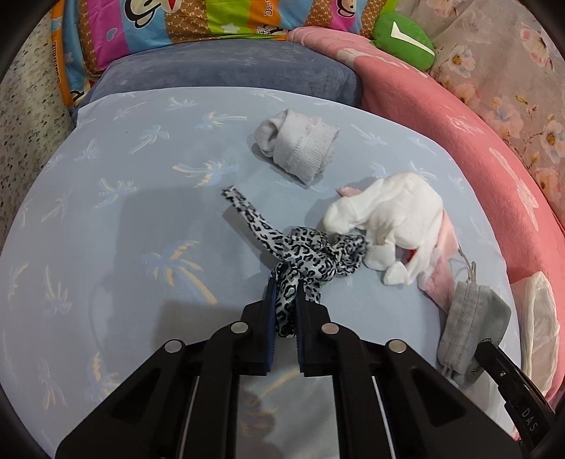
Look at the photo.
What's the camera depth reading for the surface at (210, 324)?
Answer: about 11.0 cm
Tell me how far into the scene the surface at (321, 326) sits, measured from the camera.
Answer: about 7.8 cm
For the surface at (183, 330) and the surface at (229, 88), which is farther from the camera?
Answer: the surface at (229, 88)
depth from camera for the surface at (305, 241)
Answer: about 12.6 cm
